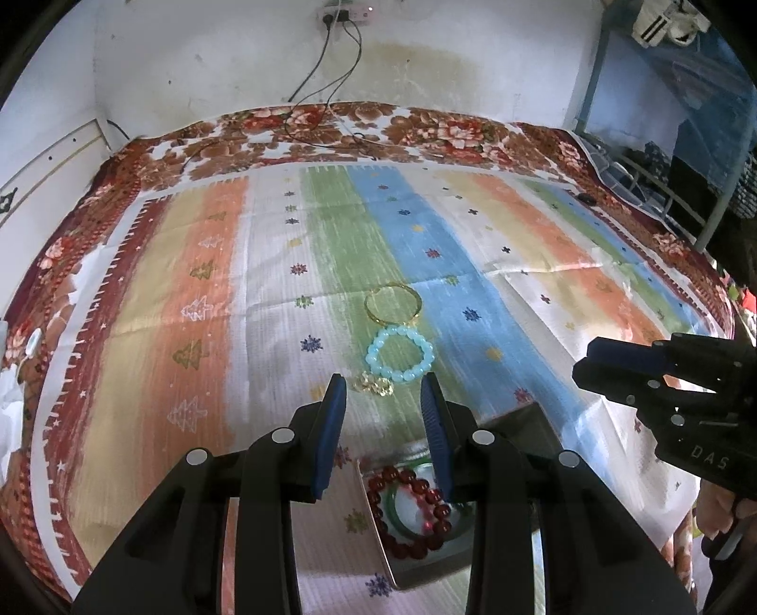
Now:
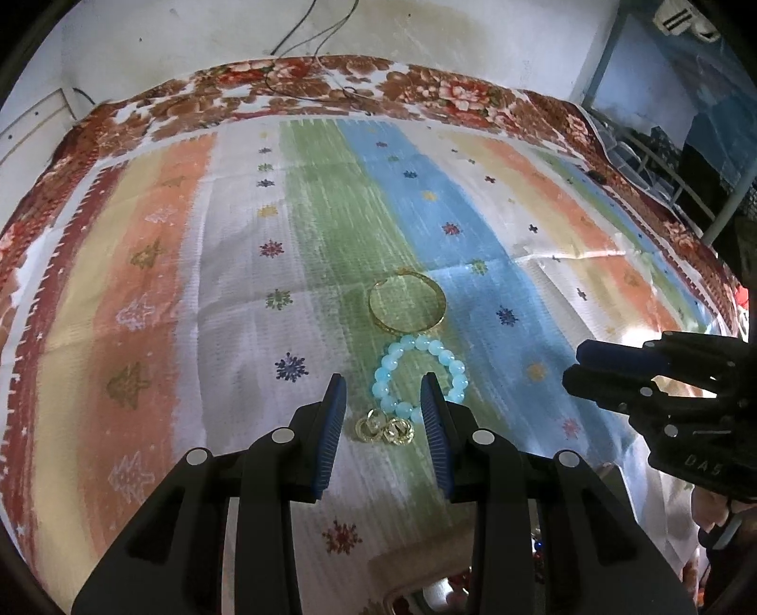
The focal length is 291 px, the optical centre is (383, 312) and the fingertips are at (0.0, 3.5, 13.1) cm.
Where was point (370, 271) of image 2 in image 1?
[368, 283]
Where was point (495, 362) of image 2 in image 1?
[459, 345]
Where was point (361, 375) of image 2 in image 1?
[358, 350]
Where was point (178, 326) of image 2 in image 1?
[231, 317]
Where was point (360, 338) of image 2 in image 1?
[359, 326]
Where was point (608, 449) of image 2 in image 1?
[558, 415]
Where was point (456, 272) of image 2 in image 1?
[433, 284]
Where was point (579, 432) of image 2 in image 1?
[530, 398]
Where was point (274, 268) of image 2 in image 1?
[300, 281]
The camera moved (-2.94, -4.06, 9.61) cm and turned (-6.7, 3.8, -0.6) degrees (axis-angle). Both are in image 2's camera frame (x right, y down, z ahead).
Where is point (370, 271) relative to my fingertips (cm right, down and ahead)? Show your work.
Same point in image 1: (368, 283)
Lens distortion: small
Without the rotation = (368, 283) rotated by (6.7, -3.8, 0.6) degrees = (349, 248)
Disparity in y = 248 - 271 = -23 px
Pixels from centre = 248 - 312 = -64 px
Depth = (focal length * move down - pixels from centre * move ahead) / disparity = (291 * (-4.06) - (-64) * 9.61) / (-23) = (-1181.46 - (-615.04)) / (-23) = -566.42 / (-23) = 24.6 cm
Right of the camera = (x - centre x) * depth / focal length = (370 - 383) * 24.6 / 291 = -1.1 cm
Down from the camera = (y - centre y) * depth / focal length = (271 - 312) * 24.6 / 291 = -3.5 cm
From the fingertips = (right, down, depth) - fingertips = (-1.1, -3.5, 24.6) - (0.0, 3.5, 13.1) = (-1.1, -7.0, 11.5) cm
If I closed now, would that point be between the fingertips? no
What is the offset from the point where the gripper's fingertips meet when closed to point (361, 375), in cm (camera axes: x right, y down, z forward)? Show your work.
Same point in image 1: (358, 350)
Lens distortion: small
Without the rotation = (358, 350) rotated by (6.7, -3.8, 0.6) degrees = (338, 316)
Disparity in y = 316 - 375 = -59 px
Pixels from centre = 316 - 312 = 4 px
Depth = (focal length * move down - pixels from centre * move ahead) / disparity = (291 * (-4.06) - 4 * 9.61) / (-59) = (-1181.46 - 38.44) / (-59) = -1219.9 / (-59) = 20.7 cm
Right of the camera = (x - centre x) * depth / focal length = (361 - 383) * 20.7 / 291 = -1.6 cm
Down from the camera = (y - centre y) * depth / focal length = (375 - 312) * 20.7 / 291 = 4.5 cm
From the fingertips = (right, down, depth) - fingertips = (-1.6, 4.5, 20.7) - (0.0, 3.5, 13.1) = (-1.6, 1.0, 7.6) cm
If I closed now, would that point be between the fingertips? no
